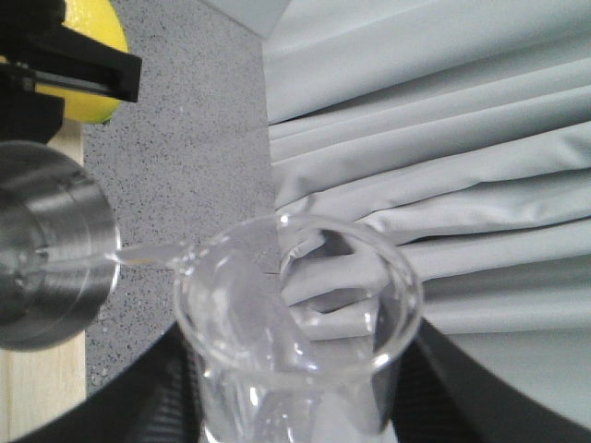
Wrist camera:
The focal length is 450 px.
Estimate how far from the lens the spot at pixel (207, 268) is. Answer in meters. about 0.100 meters
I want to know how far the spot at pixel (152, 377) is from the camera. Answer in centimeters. about 8.0 centimeters
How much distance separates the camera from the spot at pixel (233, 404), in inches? about 3.5 inches
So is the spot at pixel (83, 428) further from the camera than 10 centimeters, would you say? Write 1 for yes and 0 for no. 0
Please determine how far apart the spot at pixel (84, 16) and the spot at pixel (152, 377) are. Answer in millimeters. about 206 millimeters
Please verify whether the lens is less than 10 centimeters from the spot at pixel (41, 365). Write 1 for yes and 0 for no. 0
